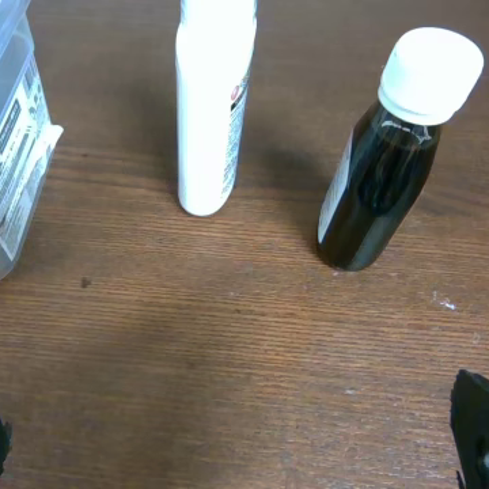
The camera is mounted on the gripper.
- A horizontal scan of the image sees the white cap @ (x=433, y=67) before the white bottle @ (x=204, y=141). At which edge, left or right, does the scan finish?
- left
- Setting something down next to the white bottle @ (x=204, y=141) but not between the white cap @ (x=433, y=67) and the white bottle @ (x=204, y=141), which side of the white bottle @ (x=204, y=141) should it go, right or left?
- left
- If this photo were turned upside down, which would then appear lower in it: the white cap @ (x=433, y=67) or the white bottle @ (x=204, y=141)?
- the white cap
